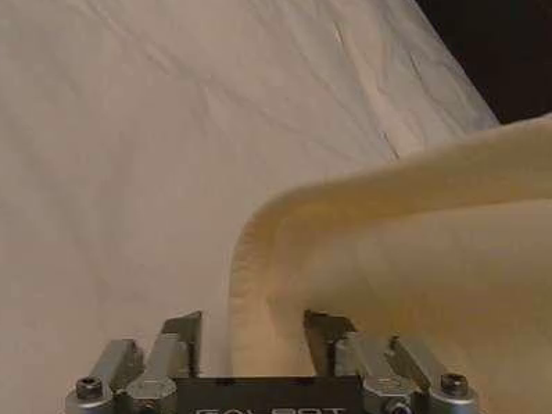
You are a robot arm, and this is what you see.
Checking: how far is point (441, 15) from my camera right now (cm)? Its depth is about 205.4 cm.
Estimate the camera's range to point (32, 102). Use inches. Roughly 9.9 in.
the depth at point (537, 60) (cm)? Depth: 180.3 cm.
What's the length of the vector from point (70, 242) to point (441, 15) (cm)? approx 208.0 cm
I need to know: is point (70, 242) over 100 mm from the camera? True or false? True
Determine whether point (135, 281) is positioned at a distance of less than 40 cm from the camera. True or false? True
